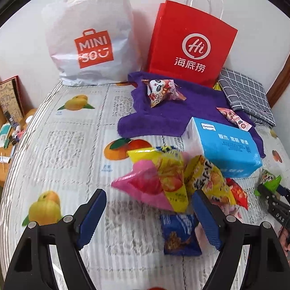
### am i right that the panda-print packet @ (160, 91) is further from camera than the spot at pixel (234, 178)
yes

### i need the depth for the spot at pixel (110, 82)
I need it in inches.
around 13.9 in

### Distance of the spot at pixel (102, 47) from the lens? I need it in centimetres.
around 26.0 cm

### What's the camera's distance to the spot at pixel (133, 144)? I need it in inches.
around 9.3 in

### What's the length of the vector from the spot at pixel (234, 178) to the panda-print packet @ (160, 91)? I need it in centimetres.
around 24.1 cm

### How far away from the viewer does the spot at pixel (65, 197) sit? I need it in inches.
around 6.3 in

